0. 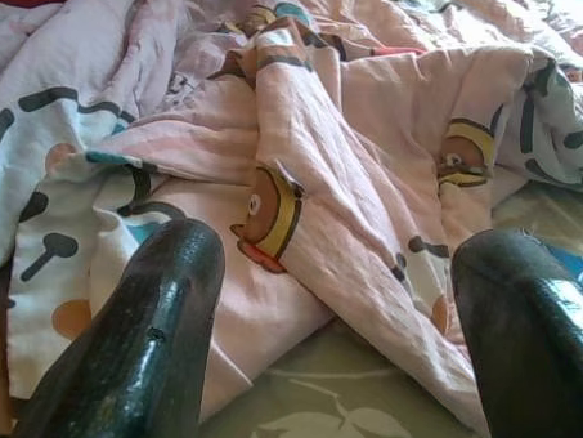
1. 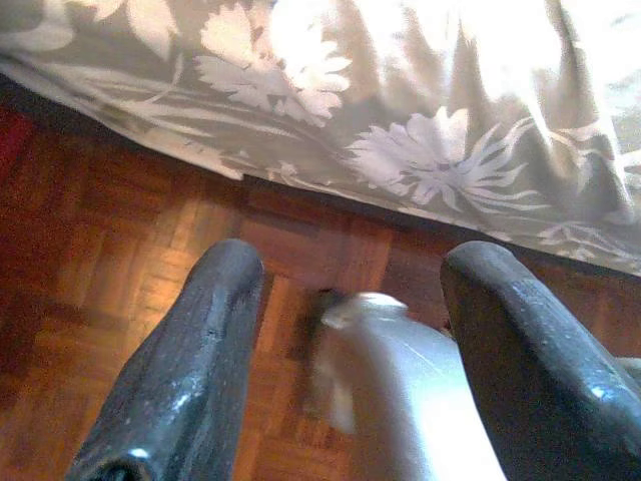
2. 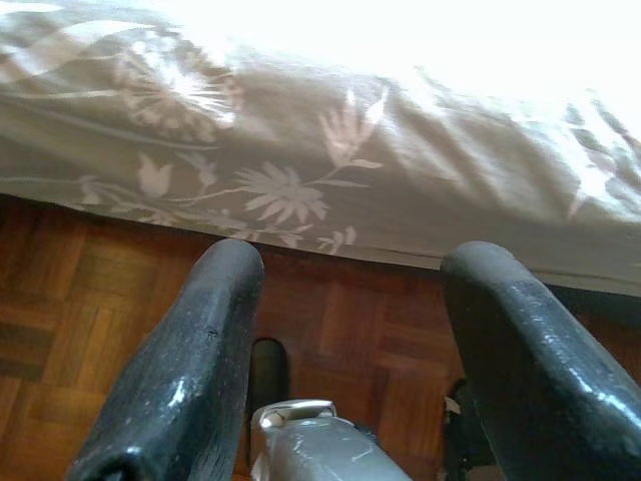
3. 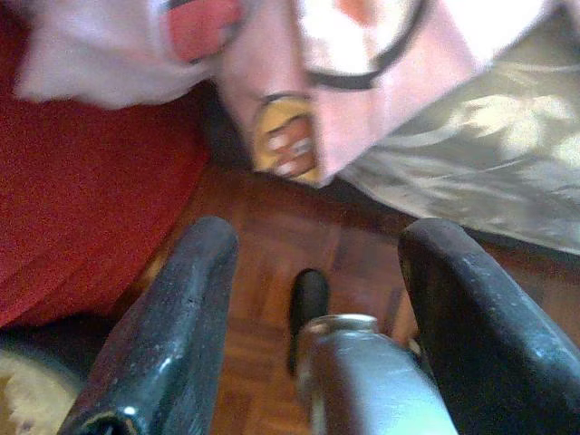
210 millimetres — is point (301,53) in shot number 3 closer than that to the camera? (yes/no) no
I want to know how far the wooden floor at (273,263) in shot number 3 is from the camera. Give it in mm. 685 millimetres
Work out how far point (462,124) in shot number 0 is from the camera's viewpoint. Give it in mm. 422 millimetres
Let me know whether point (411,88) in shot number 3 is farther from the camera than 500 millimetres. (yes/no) no
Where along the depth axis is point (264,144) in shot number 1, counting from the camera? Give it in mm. 396 millimetres
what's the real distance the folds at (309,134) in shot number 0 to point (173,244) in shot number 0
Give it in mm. 282 millimetres
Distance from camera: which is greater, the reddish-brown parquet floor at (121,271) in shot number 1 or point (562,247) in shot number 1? the reddish-brown parquet floor at (121,271) in shot number 1
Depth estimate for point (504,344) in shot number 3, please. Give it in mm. 59 millimetres
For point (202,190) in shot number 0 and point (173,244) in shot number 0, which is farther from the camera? point (202,190) in shot number 0
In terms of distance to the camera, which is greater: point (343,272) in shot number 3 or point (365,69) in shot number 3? point (343,272) in shot number 3
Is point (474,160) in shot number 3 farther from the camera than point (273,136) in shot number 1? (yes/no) no
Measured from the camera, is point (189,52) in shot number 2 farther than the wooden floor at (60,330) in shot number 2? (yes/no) no
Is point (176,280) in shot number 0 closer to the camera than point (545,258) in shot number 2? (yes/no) yes
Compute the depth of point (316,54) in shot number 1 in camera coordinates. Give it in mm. 273 millimetres
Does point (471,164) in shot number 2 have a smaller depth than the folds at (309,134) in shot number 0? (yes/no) yes
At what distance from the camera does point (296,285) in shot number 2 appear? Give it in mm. 698 millimetres
